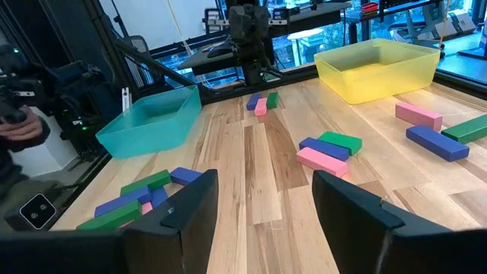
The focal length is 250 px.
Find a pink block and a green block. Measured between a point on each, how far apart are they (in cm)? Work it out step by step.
Pink block: pixel (421, 117), depth ≈ 37.2 cm
Green block: pixel (467, 132), depth ≈ 32.3 cm
Difference across the image ≈ 3.5 cm
Depth difference = 37.2 − 32.3 = 4.9 cm
Total distance = √(difference across the image² + depth difference²) = √(3.5² + 4.9²) = 6.0 cm
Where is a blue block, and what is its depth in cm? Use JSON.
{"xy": [438, 144], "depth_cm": 31.6}
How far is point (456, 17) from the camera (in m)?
3.492
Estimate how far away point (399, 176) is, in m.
0.303
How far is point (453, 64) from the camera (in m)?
2.976
